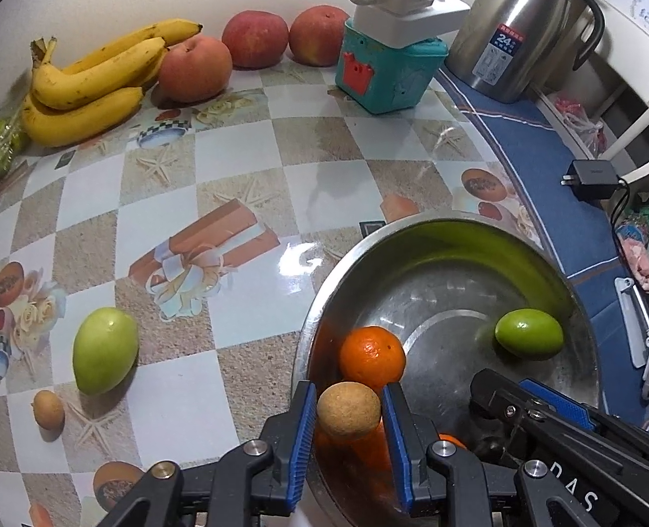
**How far is the spot at pixel (413, 62) from where the picture was taken (mm)? Answer in a sentence.**
I'd say 220 mm.

**How far into the scene is the checked tablecloth at pixel (239, 167), counting from the camera (mm)? Tell me briefly.**
Around 226 mm.

**Pick the farther one: the spot at pixel (318, 227) or the small tan round fruit at pixel (349, 411). Answer in a sentence.**
The spot at pixel (318, 227) sits farther back.

**Hey, which is nearer the camera, the teal box at pixel (384, 75) or the spot at pixel (211, 317)? Tell me briefly.**
Closer: the spot at pixel (211, 317)

**Is the steel bowl at pixel (440, 236) in excess of 80 mm from the lens? Answer yes or no.**
yes

